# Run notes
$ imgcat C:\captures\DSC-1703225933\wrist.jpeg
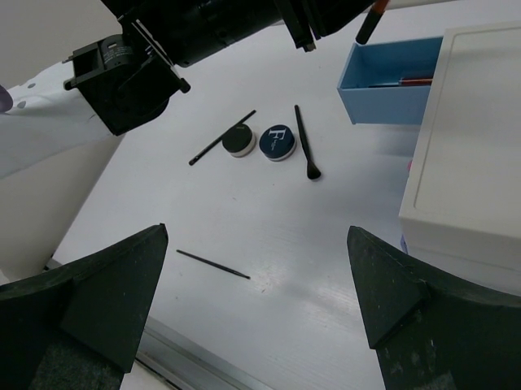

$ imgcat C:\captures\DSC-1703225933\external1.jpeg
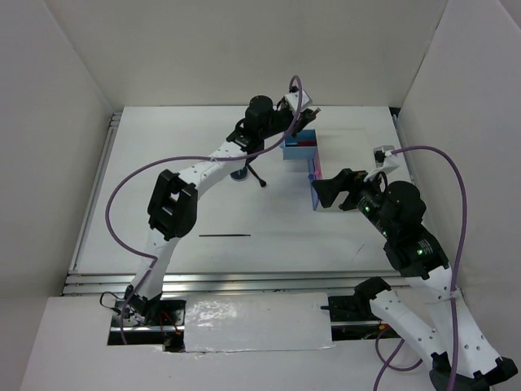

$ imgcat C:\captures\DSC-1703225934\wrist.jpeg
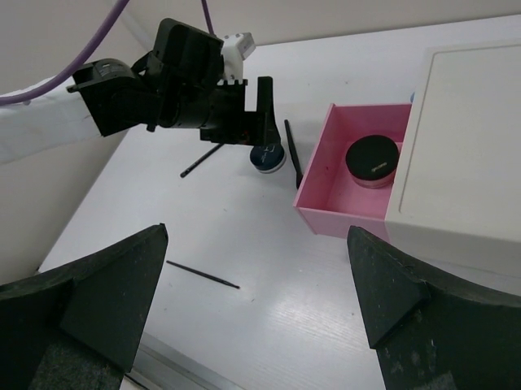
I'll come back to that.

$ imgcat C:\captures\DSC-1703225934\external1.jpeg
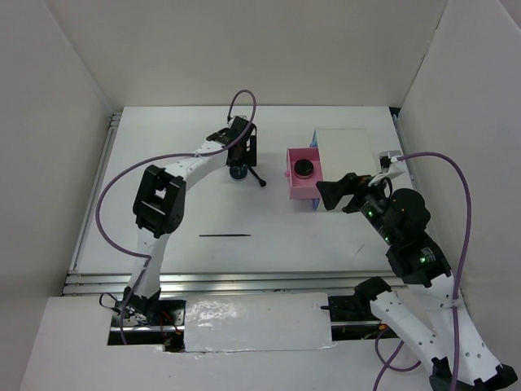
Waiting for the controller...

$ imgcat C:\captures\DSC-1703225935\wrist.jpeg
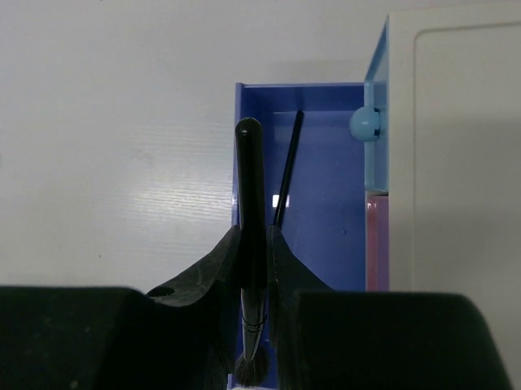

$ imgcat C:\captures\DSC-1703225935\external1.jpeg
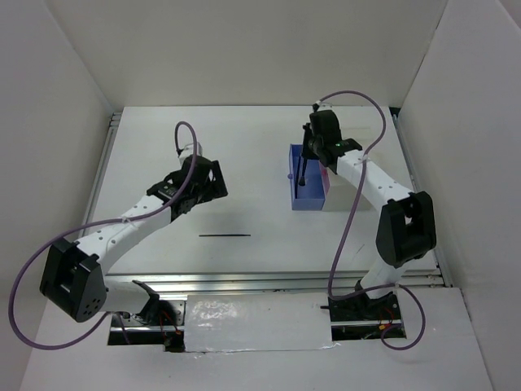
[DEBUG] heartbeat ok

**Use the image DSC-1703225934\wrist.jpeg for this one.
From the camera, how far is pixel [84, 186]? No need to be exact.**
Roughly 842 millimeters

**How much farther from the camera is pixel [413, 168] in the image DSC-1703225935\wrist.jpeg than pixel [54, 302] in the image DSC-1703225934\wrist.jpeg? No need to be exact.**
62 millimeters

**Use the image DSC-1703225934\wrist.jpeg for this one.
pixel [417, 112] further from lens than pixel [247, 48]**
No

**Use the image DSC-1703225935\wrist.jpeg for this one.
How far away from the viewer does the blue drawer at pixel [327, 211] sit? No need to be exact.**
Roughly 293 millimeters

